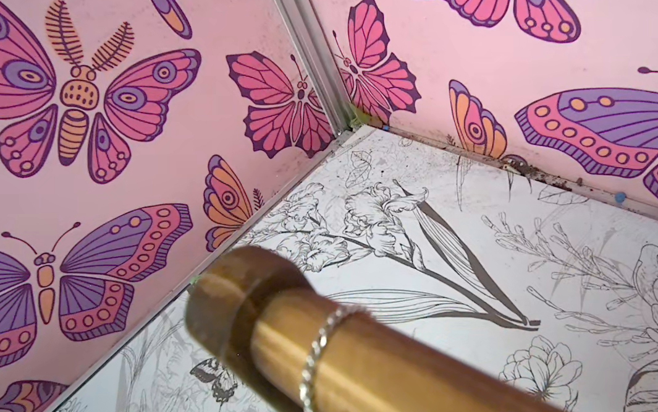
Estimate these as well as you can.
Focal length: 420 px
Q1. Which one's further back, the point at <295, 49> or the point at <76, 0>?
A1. the point at <295, 49>

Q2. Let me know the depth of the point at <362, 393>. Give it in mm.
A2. 61 millimeters

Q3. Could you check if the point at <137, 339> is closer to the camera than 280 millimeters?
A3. no

